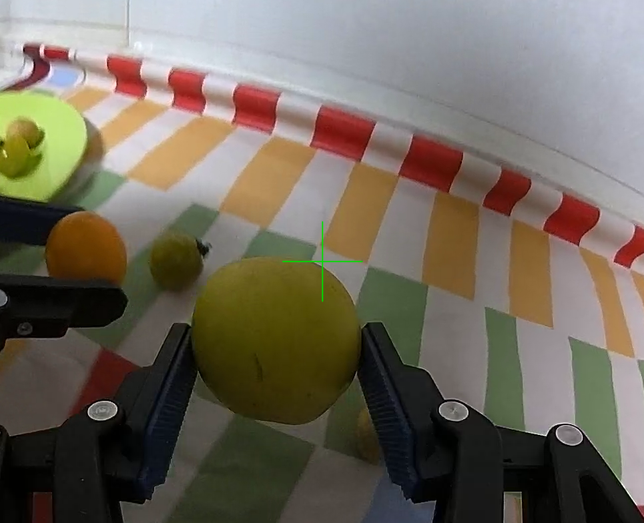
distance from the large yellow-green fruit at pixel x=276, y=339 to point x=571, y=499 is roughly 7.5 centimetres
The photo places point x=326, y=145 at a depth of 32.3 centimetres.
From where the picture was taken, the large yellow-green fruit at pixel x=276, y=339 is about 9.7 centimetres away.
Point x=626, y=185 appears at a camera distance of 28.9 centimetres.
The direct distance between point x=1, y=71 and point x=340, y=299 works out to 51.0 centimetres.
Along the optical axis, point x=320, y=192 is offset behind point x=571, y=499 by 23.2 centimetres.
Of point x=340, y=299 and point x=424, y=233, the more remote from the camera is point x=424, y=233.
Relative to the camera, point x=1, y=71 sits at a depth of 34.4 centimetres.
